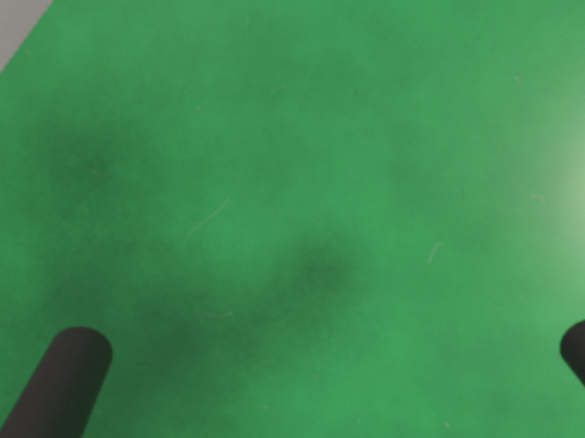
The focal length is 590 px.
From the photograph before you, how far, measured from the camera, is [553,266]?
0.27m

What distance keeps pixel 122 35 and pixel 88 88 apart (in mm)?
36

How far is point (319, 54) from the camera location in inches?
11.55

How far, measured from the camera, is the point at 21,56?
340 mm

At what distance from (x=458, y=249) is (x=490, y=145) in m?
0.05

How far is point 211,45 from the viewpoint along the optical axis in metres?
0.31

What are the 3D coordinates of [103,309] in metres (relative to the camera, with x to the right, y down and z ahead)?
(-0.108, 0.052, 0.336)

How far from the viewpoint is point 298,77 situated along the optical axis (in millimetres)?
297

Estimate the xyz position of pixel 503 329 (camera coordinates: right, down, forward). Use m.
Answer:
(0.099, 0.051, 0.278)

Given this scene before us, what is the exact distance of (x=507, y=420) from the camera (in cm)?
28.1

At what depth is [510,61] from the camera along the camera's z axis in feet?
0.89

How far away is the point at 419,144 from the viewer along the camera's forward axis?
283 mm

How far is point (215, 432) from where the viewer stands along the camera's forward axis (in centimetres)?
32.2

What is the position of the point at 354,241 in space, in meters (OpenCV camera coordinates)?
(0.031, 0.011, 0.295)

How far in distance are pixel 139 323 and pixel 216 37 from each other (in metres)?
0.16

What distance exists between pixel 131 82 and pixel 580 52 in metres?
0.22
